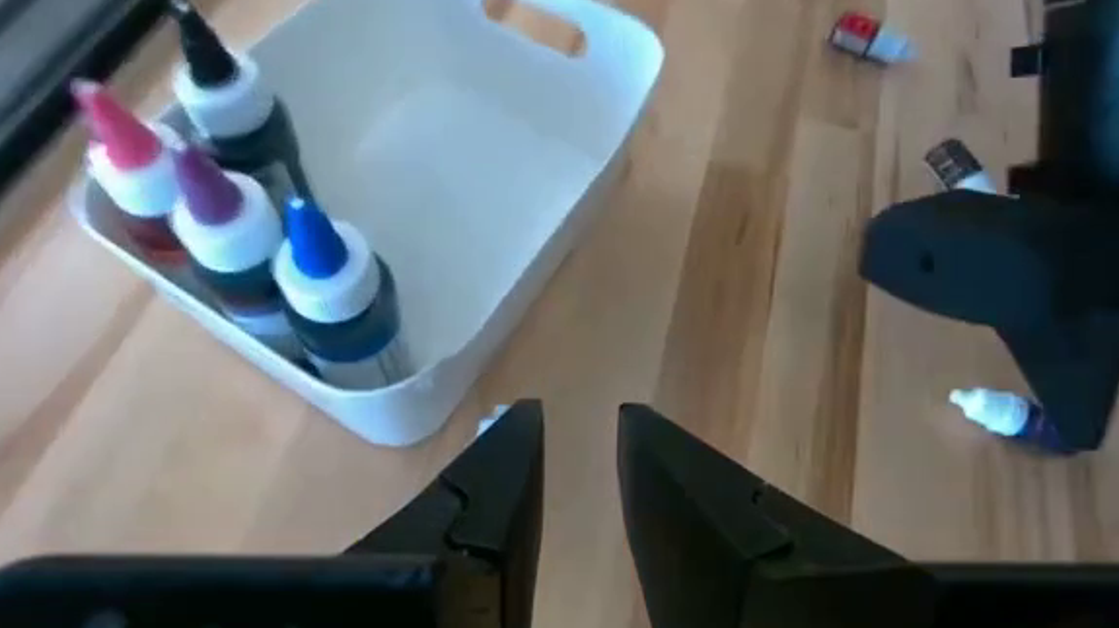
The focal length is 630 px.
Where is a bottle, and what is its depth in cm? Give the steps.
Pixel: (331, 273)
Edge pixels: (288, 309), (389, 275)
Apparent span = √((389 − 288)² + (309 − 275)²) = 107 px
Actual span ≈ 3.2 cm
Distance = focal length × actual span ÷ apparent span = 630 × 3.2 ÷ 107 = 18.8 cm
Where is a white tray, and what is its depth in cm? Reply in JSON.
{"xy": [462, 125], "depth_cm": 33.2}
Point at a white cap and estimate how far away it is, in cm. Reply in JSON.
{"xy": [999, 409], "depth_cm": 26.2}
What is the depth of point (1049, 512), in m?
0.256
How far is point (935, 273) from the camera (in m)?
0.196
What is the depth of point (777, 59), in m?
0.374
